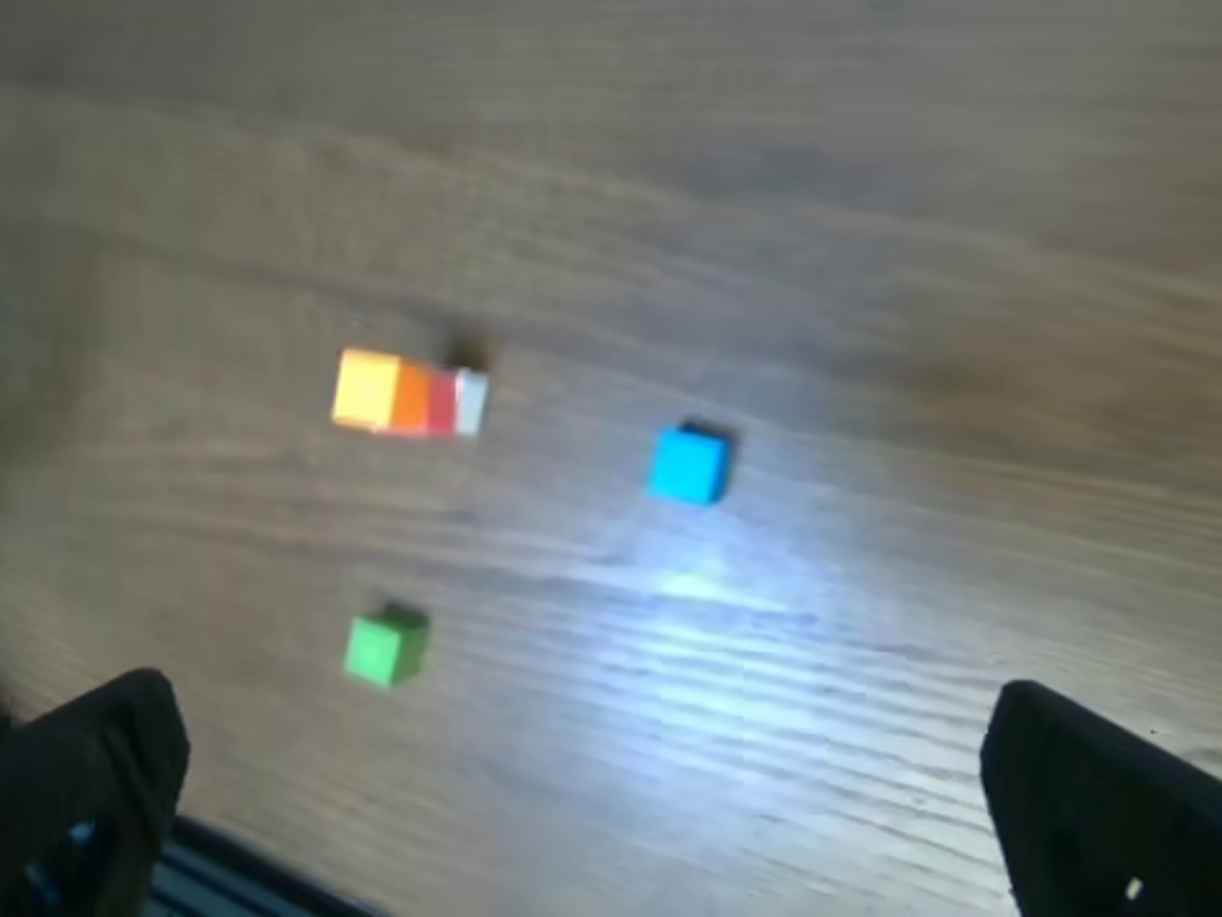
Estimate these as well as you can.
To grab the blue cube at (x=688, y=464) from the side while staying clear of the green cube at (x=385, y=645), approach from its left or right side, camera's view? Right
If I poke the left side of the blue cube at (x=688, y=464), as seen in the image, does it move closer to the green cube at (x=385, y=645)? No
